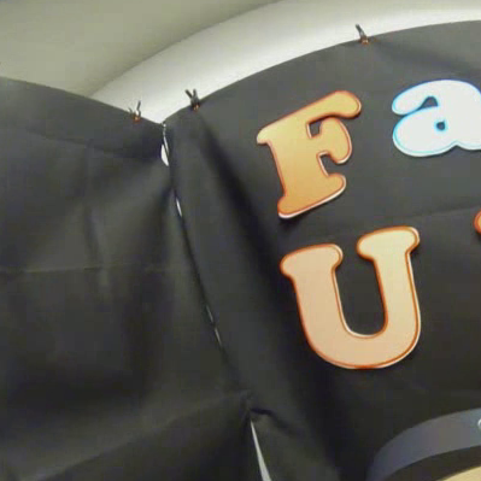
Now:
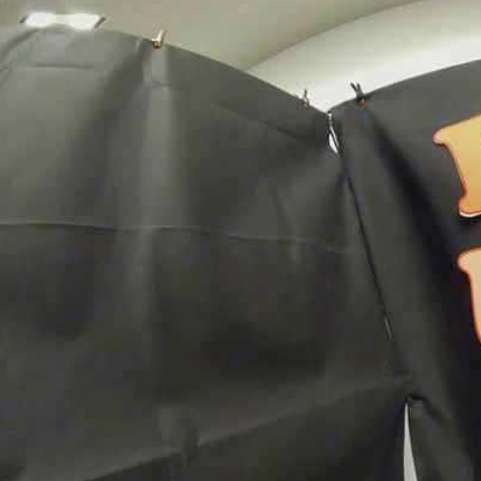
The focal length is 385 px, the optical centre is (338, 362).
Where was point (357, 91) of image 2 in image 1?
[192, 97]
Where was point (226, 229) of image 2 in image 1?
[27, 264]
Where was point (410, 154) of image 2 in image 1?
[235, 158]
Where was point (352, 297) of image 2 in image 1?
[175, 315]
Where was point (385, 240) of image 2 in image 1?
[210, 251]
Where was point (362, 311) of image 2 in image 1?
[188, 329]
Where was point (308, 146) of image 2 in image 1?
[134, 162]
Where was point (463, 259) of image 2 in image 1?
[285, 263]
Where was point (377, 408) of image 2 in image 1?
[216, 428]
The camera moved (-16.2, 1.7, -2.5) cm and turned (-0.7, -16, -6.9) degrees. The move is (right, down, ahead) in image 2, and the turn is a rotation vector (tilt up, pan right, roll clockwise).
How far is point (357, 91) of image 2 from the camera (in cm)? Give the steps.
Match in image 1: (192, 97)
Lens distortion: too large to triangulate
Depth by eye ≈ 103.8 cm
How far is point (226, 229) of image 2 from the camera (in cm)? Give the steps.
Match in image 1: (27, 264)
Lens distortion: too large to triangulate
Depth by eye ≈ 65.6 cm
